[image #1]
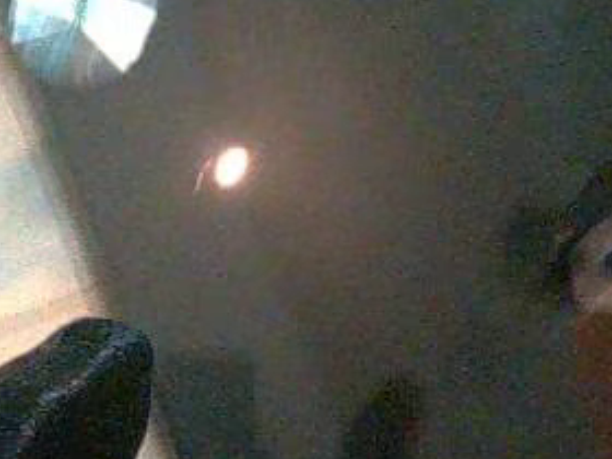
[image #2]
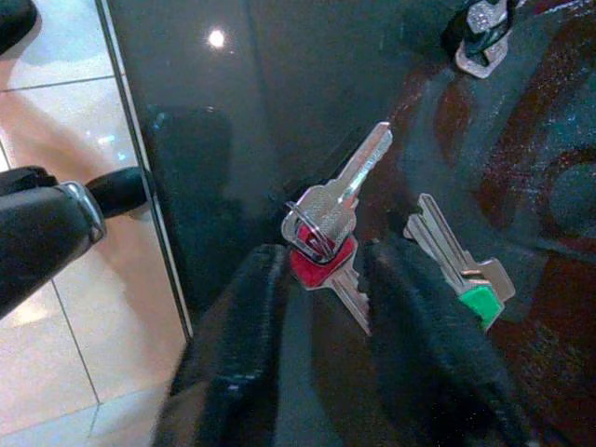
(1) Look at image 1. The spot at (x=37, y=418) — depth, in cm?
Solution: ~7.4 cm
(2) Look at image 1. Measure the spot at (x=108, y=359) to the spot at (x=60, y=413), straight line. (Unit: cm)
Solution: ~1.4 cm
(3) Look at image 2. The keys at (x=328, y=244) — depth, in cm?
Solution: ~10.4 cm
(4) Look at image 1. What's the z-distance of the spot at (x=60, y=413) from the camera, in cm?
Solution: ~7.7 cm
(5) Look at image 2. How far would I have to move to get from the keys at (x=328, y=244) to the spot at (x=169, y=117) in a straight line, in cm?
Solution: ~5.6 cm
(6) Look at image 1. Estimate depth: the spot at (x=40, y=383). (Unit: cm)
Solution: ~8.1 cm
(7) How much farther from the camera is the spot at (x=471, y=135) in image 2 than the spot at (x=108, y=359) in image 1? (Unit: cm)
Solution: 4.6 cm
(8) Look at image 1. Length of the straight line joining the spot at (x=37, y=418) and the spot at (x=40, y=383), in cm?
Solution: ~0.7 cm
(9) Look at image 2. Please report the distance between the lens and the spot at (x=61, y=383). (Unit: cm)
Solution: ~70.3 cm
